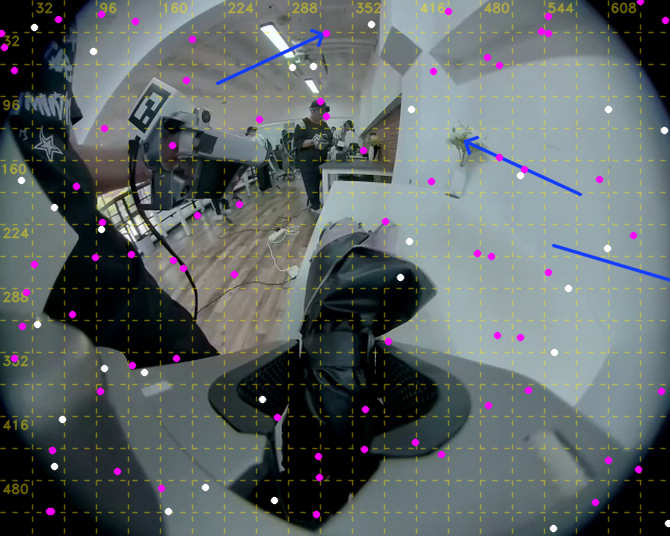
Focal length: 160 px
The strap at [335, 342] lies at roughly 88 millimeters from the camera.
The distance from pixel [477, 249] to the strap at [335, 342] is 332 millimeters.
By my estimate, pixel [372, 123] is 2302 millimeters from the camera.
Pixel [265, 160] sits 162 millimeters from the camera.
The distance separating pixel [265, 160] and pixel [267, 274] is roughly 1279 millimeters.
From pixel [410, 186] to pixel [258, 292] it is 1228 millimeters.
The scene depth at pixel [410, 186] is 620 millimeters.
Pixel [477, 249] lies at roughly 248 millimeters from the camera.
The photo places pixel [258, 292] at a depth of 1162 millimeters.
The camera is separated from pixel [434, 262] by 214 millimeters.
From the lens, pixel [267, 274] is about 1316 millimeters away.
